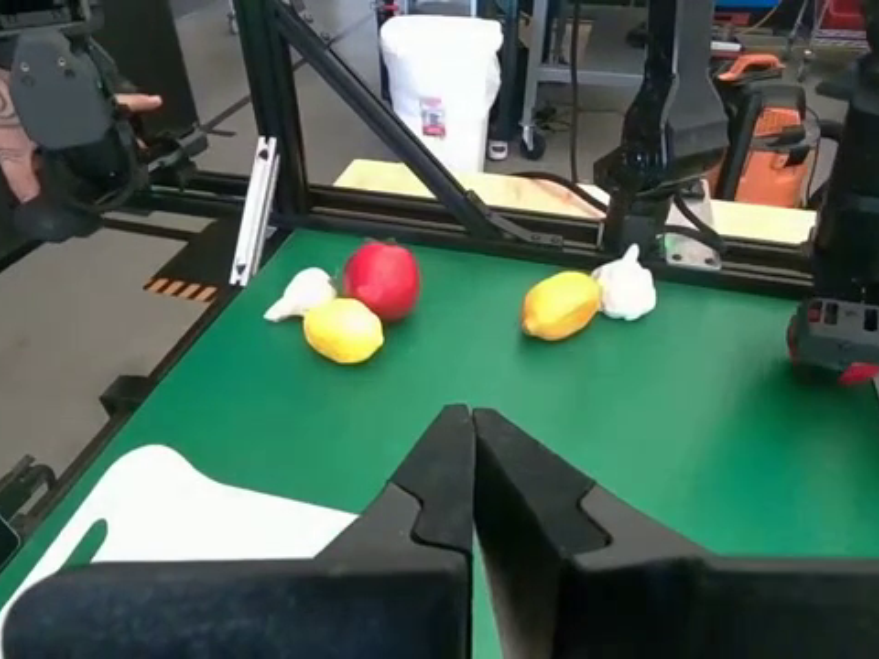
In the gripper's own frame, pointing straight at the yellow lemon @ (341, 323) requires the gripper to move down.
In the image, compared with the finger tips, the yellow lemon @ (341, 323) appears higher.
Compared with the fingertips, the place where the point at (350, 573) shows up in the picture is lower.
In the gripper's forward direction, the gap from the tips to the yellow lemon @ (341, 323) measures 35.0 centimetres.
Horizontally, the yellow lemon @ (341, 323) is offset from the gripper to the left.
